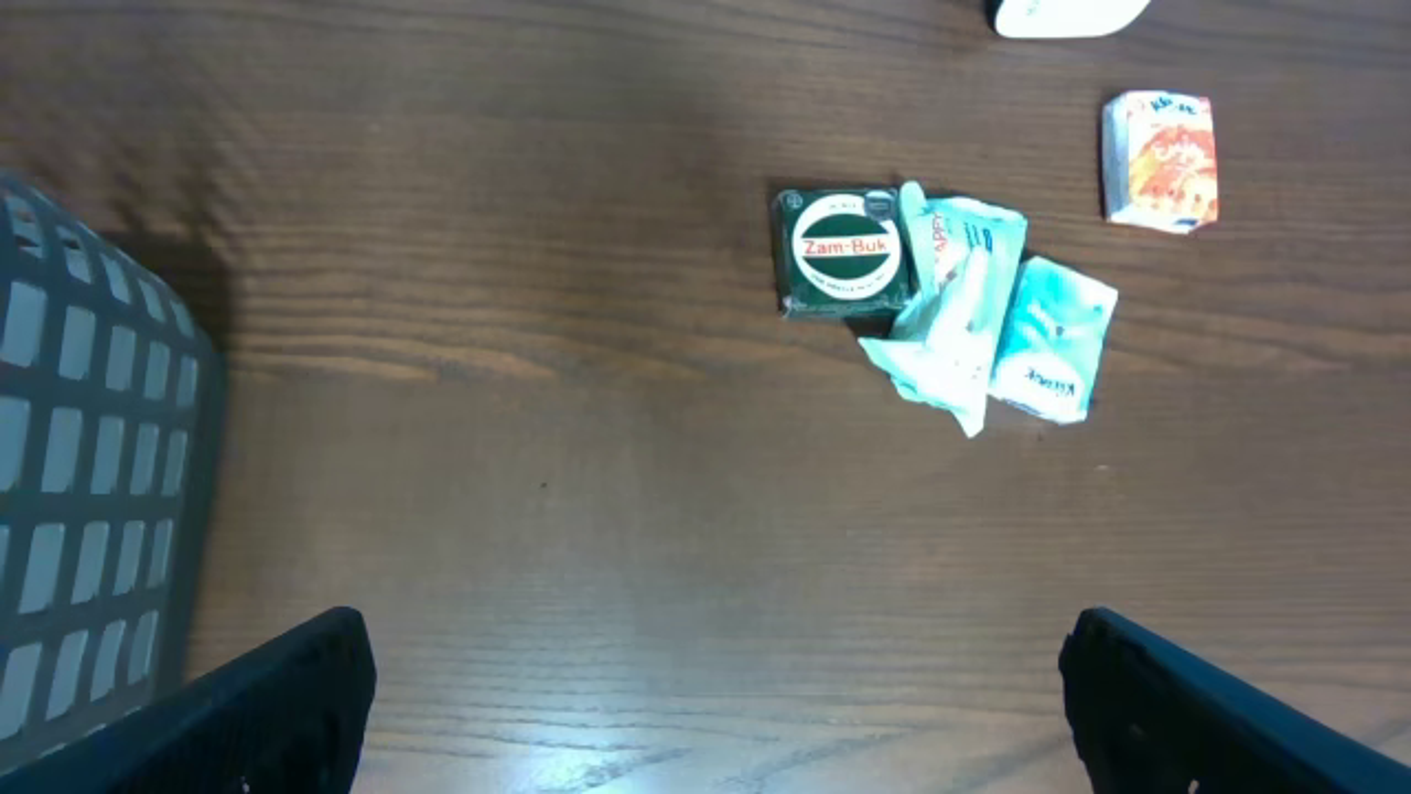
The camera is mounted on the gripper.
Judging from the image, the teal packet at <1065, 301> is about 3.0 in long.
